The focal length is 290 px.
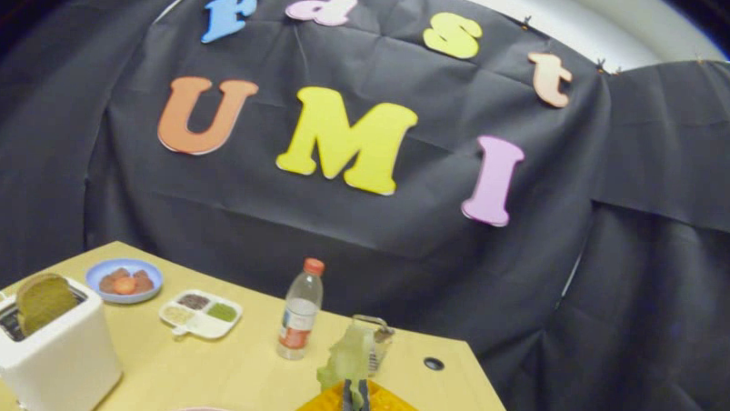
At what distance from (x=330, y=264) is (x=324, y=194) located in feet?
0.79

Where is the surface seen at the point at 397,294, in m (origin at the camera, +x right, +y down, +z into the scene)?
(0.103, 0.316, 0.876)

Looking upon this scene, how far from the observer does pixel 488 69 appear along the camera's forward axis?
2.754 feet

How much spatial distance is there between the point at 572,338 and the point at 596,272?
26.0cm

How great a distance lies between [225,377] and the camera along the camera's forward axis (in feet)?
1.20

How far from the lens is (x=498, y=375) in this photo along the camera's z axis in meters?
0.83

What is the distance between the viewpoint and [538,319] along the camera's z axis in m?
0.81

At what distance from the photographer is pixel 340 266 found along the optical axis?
2.813ft

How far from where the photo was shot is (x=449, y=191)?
85.1cm

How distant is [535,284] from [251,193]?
3.181ft

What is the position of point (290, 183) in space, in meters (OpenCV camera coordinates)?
(-0.219, -0.081, 0.852)

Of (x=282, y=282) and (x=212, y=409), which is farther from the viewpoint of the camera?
(x=282, y=282)

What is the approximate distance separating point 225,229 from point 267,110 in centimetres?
44.1

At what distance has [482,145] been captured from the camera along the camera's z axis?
2.788 feet

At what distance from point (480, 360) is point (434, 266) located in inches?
18.25

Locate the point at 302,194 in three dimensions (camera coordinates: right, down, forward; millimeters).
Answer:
(-184, -42, 854)

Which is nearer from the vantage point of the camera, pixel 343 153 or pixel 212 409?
pixel 212 409

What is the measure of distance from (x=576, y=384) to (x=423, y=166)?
36.39 inches

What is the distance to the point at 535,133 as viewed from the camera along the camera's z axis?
0.83 metres

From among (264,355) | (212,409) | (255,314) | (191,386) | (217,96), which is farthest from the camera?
(217,96)

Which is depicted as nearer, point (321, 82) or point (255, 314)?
point (255, 314)

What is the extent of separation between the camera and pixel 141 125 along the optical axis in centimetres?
74.9

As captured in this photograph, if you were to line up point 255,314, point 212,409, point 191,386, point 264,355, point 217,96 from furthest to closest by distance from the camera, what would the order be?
point 217,96, point 255,314, point 264,355, point 191,386, point 212,409
